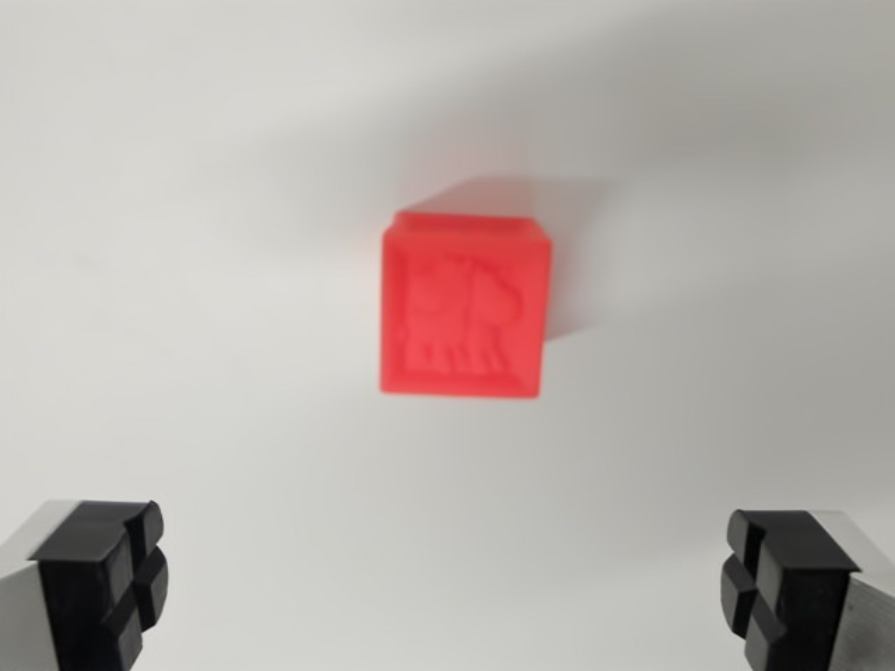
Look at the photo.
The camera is 10.8 in above the table.
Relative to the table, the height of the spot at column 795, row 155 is 0.0 in.
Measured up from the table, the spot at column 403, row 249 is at 2.1 in.
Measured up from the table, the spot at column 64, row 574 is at 7.6 in.
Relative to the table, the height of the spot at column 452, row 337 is 2.1 in.
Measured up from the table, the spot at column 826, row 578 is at 7.6 in.
